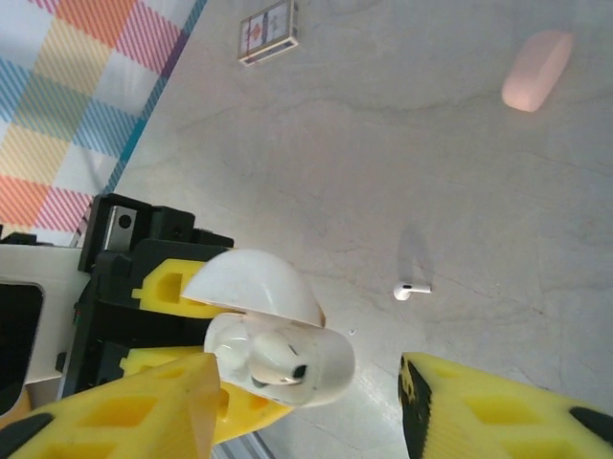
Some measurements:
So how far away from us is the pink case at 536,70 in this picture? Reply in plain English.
The depth of the pink case at 536,70 is 27.5 cm.
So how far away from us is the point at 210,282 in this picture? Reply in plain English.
The depth of the point at 210,282 is 10.4 cm.
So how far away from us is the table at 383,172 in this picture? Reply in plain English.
The depth of the table at 383,172 is 37.5 cm.
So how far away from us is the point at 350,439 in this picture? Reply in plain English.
The depth of the point at 350,439 is 34.9 cm.
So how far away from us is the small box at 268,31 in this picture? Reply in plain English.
The depth of the small box at 268,31 is 47.9 cm.
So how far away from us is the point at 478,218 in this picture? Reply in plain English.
The depth of the point at 478,218 is 31.6 cm.
